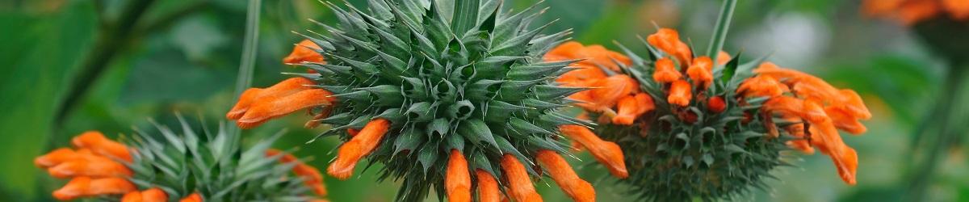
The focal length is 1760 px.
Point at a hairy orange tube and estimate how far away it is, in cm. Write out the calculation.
Position in the image: (358, 148)
Edges: (331, 174), (386, 119)
Size in the image = √((386 - 331)² + (174 - 119)²) = 78 px
Real size ≈ 1.5 cm
Depth = focal length · real size / size in the image = 1760 · 1.5 / 78 = 33.8 cm
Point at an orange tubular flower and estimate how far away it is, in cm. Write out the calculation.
Position in the image: (277, 101)
Edges: (226, 115), (329, 91)
Size in the image = √((329 - 226)² + (115 - 91)²) = 106 px
Real size ≈ 2.2 cm
Depth = focal length · real size / size in the image = 1760 · 2.2 / 106 = 36.5 cm
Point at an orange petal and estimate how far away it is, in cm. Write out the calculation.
Position in the image: (284, 106)
Edges: (237, 121), (331, 93)
Size in the image = √((331 - 237)² + (121 - 93)²) = 98 px
Real size ≈ 2.1 cm
Depth = focal length · real size / size in the image = 1760 · 2.1 / 98 = 37.7 cm
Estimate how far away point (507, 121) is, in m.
0.361
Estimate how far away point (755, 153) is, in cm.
40.6
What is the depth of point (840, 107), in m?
0.414
